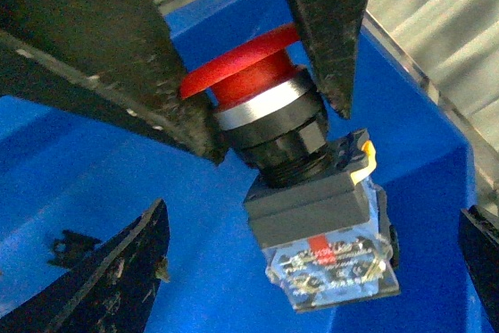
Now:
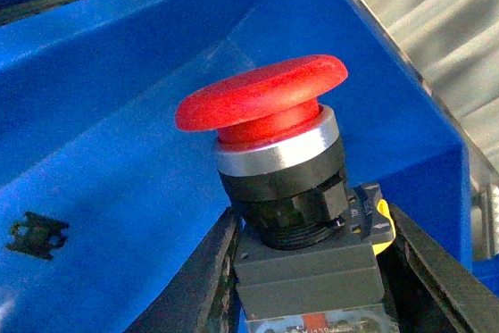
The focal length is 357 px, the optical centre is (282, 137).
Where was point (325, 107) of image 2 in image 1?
moved
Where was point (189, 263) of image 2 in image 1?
on the gripper
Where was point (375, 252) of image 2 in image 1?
moved
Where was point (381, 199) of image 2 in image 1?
on the gripper
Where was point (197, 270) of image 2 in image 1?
on the gripper
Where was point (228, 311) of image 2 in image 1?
on the gripper
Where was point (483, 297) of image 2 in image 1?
on the gripper
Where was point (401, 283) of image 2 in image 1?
on the gripper
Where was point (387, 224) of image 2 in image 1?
on the gripper
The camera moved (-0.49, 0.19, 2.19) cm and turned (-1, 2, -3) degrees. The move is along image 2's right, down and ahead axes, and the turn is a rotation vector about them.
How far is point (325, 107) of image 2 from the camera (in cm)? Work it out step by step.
Same point in image 1: it moved, so can't triangulate
Estimated depth ≈ 8.3 cm
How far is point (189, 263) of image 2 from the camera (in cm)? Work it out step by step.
Same point in image 1: it moves with the camera, so can't triangulate
Estimated depth ≈ 7.1 cm
